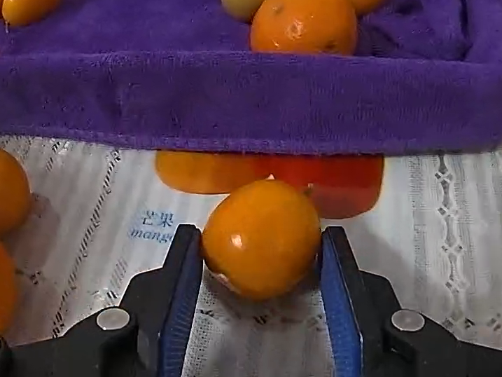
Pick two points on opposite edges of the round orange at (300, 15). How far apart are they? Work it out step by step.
Real size: about 3.7 cm
Opposite edges: (256, 13), (356, 18)
Size in the image = sqrt((356 - 256)^2 + (18 - 13)^2) = 100 px
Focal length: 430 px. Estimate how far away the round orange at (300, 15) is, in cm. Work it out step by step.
Depth = focal length * real size / size in the image = 430 * 3.7 / 100 = 15.9 cm
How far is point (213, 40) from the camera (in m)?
0.19
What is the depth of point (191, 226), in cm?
11.6
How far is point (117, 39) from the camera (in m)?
0.20
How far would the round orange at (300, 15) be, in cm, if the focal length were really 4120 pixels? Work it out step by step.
Depth = focal length * real size / size in the image = 4120 * 3.7 / 100 = 152.4 cm
